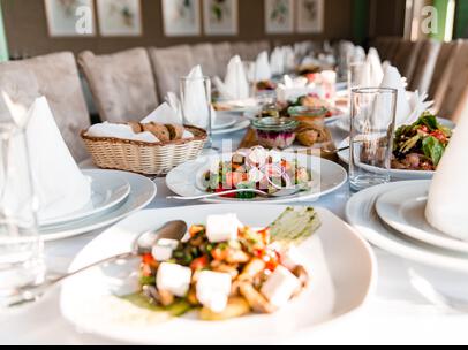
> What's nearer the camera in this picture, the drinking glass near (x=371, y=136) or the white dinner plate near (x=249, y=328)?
The white dinner plate
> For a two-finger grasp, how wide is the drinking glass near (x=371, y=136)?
Approximately 5.4 centimeters
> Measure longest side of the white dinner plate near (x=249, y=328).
Approximately 29.2 centimeters
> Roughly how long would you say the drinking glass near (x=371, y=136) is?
Approximately 13.2 centimeters
